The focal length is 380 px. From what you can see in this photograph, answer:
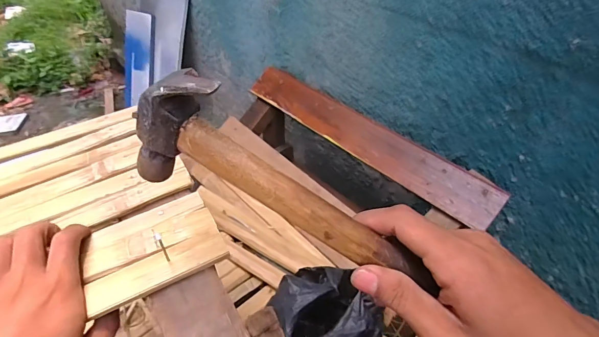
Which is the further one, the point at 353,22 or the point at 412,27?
the point at 353,22

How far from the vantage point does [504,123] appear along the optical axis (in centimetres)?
64.5

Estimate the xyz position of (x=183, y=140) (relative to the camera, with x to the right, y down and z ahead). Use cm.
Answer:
(-6.7, -1.6, 21.6)

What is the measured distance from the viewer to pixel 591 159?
56.9cm

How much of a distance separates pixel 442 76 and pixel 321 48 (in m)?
0.312

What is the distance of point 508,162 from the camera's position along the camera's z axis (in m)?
0.677

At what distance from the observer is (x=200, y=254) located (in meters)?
0.316

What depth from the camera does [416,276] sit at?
220 millimetres

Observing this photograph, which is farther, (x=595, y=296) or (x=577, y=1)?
(x=595, y=296)

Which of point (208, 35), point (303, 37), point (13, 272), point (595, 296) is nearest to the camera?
point (13, 272)

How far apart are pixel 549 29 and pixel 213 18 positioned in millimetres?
951

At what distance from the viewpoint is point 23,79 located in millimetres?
1928

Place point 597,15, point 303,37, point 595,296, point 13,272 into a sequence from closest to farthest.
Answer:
1. point 13,272
2. point 597,15
3. point 595,296
4. point 303,37

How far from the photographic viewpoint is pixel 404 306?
8.24 inches

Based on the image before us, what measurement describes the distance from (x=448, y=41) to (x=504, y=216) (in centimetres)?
35.8

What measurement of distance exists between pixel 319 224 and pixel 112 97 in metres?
1.961

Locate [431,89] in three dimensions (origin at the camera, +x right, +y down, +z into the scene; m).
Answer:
(0.251, -0.151, 0.718)

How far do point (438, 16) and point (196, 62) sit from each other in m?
0.993

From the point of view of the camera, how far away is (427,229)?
0.206m

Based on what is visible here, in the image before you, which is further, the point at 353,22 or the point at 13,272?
the point at 353,22

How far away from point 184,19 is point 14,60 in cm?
128.9

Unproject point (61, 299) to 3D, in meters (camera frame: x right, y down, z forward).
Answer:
(-0.171, 0.094, 0.270)

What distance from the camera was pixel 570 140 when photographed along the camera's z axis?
1.894 ft
